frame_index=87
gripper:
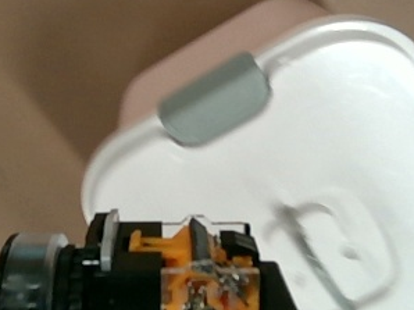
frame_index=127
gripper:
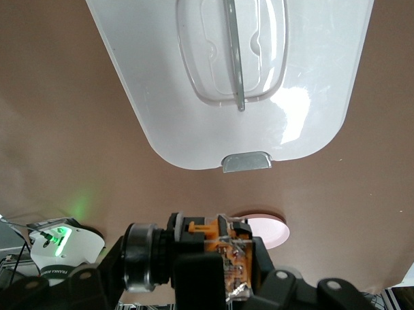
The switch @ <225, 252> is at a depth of one hundred twenty-nine millimetres.
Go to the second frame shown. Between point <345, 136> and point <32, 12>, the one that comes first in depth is point <32, 12>.
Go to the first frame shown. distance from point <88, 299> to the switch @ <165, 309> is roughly nineteen millimetres
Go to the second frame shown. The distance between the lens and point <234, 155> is three hundred thirty-six millimetres.
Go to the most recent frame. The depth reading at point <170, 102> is two hundred eighty-three millimetres.
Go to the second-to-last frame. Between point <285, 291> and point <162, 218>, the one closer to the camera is point <285, 291>.
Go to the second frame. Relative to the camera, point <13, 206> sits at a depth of six hundred ninety-nine millimetres.
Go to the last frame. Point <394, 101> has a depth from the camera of four hundred fifty-six millimetres.
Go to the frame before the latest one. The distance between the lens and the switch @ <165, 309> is one hundred thirty-two millimetres.
